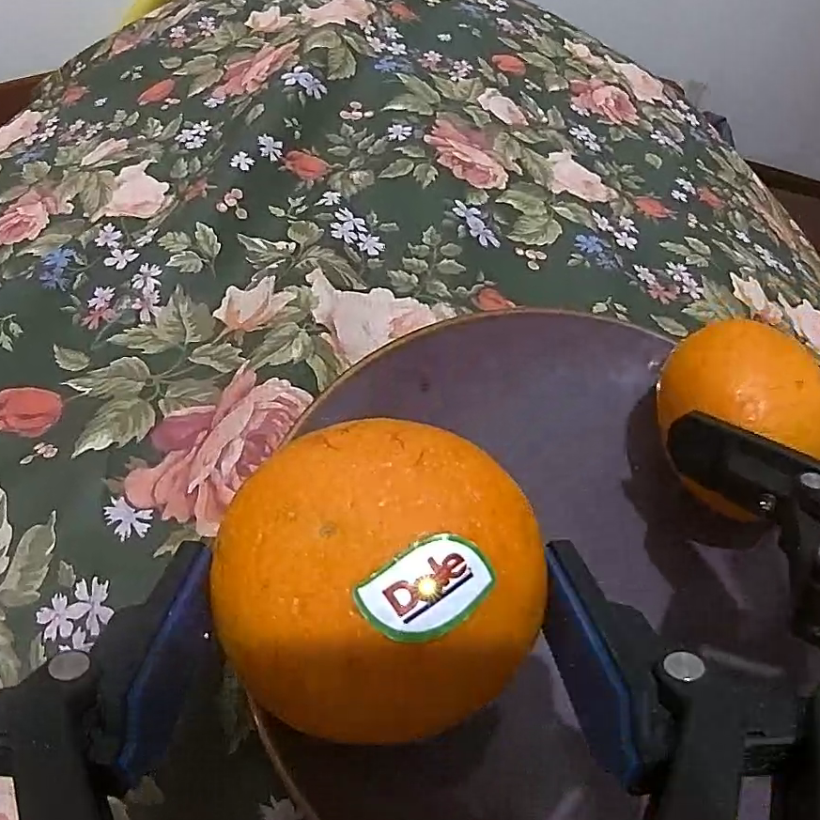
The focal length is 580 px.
**Depth to the dark floral cloth @ 282,176, please. Report lengths in inches.**
approximately 10.4 inches

**Can you estimate how wide the Dole sticker @ 438,579 actually is? Report lengths in inches.**
approximately 0.6 inches

**What's the camera depth reading for the Dole sticker @ 438,579? Report lengths in inches.**
approximately 3.5 inches

